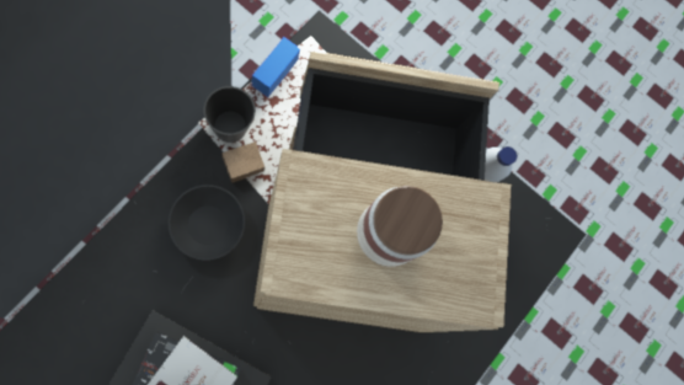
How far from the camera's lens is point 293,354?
1123 millimetres

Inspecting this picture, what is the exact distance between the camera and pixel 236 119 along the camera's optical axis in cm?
118.9

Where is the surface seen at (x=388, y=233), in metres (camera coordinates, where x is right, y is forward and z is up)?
(0.050, 0.725, -0.044)

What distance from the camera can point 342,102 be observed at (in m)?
1.003

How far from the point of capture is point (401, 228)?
0.728 m

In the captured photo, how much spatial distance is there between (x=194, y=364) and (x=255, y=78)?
1.628ft

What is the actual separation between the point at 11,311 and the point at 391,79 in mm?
1500

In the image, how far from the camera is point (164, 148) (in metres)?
1.973

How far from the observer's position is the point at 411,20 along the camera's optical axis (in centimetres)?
228.5

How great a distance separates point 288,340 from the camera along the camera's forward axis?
44.35 inches

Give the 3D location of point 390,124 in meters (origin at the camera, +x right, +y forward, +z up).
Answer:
(0.076, 1.040, 0.107)

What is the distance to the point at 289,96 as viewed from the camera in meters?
1.219

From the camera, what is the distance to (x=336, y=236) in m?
0.820

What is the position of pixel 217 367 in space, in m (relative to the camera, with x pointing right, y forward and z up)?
(-0.194, 1.027, -0.270)
